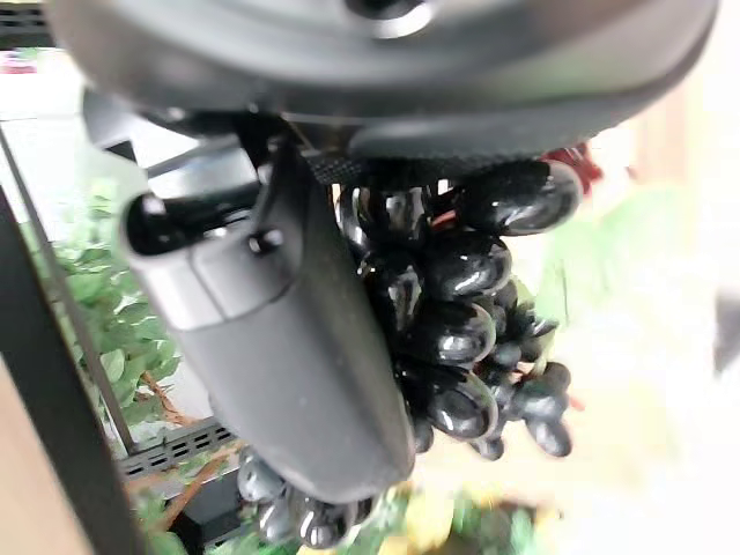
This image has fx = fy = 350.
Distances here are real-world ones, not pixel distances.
[INFO] distance between pixel (335, 229) and pixel (66, 433): 11.8 centimetres
[INFO] pixel (57, 467) depth from viewpoint: 11.0 centimetres
[INFO] pixel (66, 433) camera depth: 11.3 centimetres
[INFO] pixel (43, 385) or pixel (335, 229) in front: Pixel (335, 229)
[INFO] pixel (269, 339) z distance from camera: 5.4 centimetres
[INFO] more distant: pixel (545, 217) or pixel (542, 264): Pixel (542, 264)
